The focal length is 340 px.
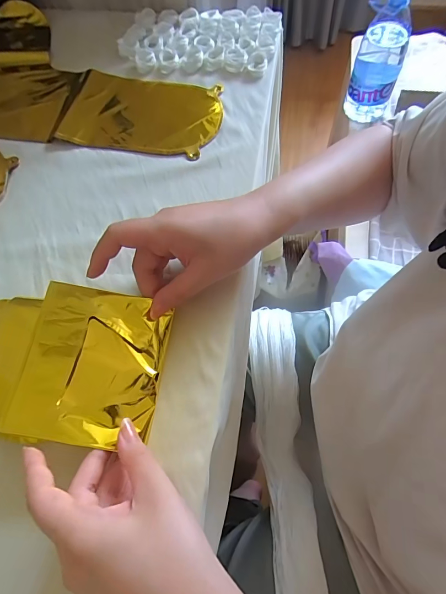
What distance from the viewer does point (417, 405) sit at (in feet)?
0.981

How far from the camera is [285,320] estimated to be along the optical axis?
21.32 inches

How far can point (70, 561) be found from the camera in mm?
183

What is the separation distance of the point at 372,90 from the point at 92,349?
833 millimetres

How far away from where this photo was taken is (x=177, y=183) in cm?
38.4

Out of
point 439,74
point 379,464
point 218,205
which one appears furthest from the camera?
point 439,74

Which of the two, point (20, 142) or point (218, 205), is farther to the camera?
point (20, 142)

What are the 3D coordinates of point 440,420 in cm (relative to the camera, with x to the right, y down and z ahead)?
(17.9, 10.2, 27.2)

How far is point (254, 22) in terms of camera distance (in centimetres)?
47.4

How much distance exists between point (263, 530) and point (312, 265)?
632 mm

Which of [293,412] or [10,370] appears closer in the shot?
[10,370]

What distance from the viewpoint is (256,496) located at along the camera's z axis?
2.746 feet

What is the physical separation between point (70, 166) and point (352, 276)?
483 millimetres

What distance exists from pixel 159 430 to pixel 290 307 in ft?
2.457

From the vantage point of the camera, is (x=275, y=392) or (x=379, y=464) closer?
(x=379, y=464)

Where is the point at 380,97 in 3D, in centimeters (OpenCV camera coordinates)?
(35.6, -45.2, 77.8)

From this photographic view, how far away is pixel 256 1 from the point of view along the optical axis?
0.859 m

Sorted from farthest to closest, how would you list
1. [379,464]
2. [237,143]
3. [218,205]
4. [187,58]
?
[187,58]
[237,143]
[379,464]
[218,205]

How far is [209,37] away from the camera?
472 millimetres

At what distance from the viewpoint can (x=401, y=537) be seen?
0.307 metres

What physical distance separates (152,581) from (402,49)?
0.937 meters

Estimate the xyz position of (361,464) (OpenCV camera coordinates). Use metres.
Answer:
(0.161, 0.194, 0.382)

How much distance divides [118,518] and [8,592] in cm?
13.1
